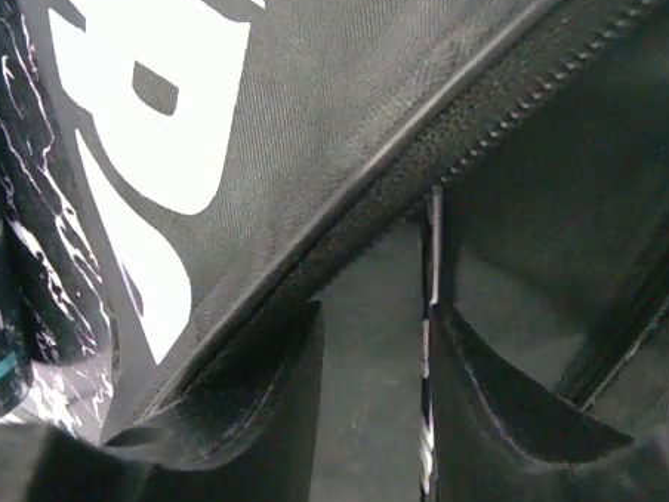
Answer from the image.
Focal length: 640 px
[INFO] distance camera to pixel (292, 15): 10.1 centimeters
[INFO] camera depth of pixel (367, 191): 9.4 centimeters
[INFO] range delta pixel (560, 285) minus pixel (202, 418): 6.8 centimeters
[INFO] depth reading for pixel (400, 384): 20.1 centimeters
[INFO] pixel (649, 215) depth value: 13.1 centimeters
